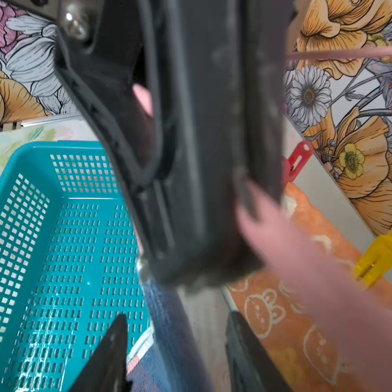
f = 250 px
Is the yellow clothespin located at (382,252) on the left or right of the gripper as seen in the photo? right
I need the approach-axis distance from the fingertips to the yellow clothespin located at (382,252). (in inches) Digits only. 2.0
